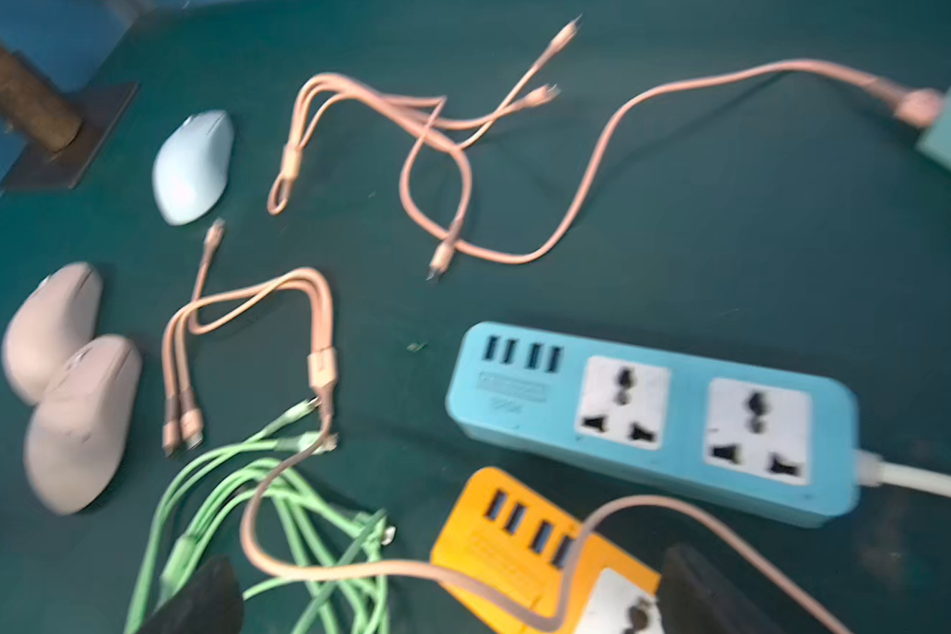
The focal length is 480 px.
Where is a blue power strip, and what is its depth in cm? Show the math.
Pixel: (741, 437)
Endpoints: (643, 482), (675, 353)
Apparent size = sqrt((675 - 643)**2 + (482 - 353)**2) = 133 px
Physical size ~ 5.4 cm
Depth = focal length * physical size / apparent size = 480 * 5.4 / 133 = 19.5 cm
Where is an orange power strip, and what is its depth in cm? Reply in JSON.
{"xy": [506, 535], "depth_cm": 20.3}
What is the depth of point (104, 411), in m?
0.329
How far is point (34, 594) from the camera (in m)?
0.299
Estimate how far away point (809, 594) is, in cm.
18.9
